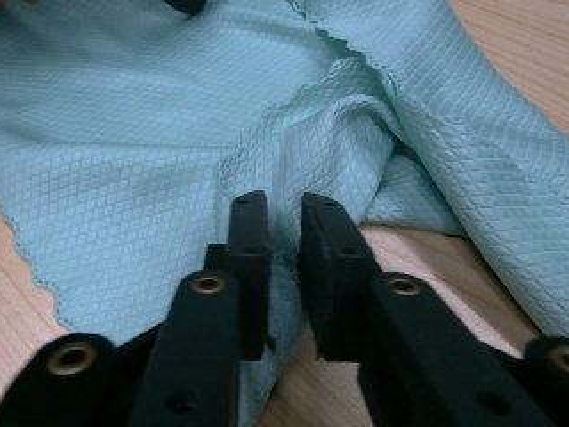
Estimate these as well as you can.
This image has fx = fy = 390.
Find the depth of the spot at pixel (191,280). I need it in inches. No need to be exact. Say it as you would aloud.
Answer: three inches
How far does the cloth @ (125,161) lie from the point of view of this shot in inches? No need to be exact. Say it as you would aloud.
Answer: four inches
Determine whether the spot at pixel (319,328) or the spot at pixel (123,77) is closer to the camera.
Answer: the spot at pixel (319,328)
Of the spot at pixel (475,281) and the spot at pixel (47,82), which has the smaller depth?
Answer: the spot at pixel (475,281)
